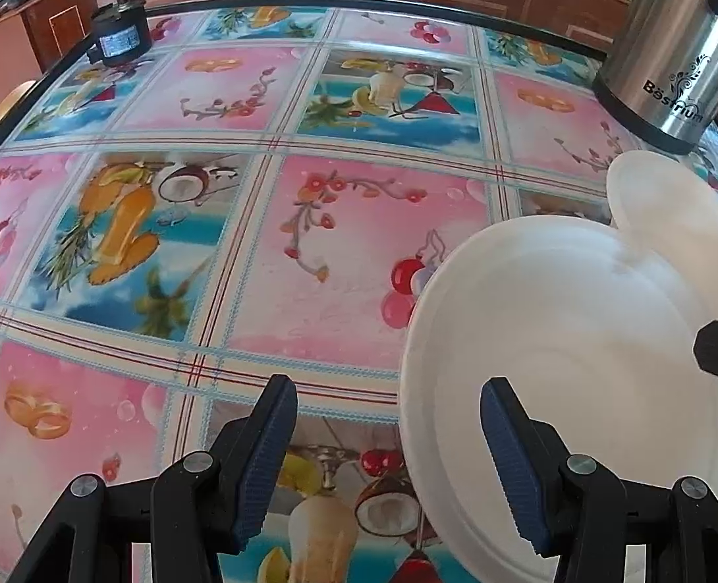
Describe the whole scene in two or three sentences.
A table is covered with a patterned cloth of pink and blue squares showing flowers, rings, fruit and tropical drinks. A big round white dish sits on the right with another white piece beside it, and a silver metal container with a black base stands behind them. Two black gripper fingers reach in from the bottom, and a small black device with a lit screen is at the far left corner of the table.
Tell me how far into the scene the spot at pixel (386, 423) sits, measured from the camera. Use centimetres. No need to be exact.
16 centimeters
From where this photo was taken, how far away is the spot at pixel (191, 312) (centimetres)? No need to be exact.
18 centimeters
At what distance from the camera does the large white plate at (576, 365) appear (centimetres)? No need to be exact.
16 centimeters
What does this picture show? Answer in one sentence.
A black two-fingered gripper is held over a table with a colorful fruit-and-drink patterned tablecloth, with white dishes and a metal container on the right.
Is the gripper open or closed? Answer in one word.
Open
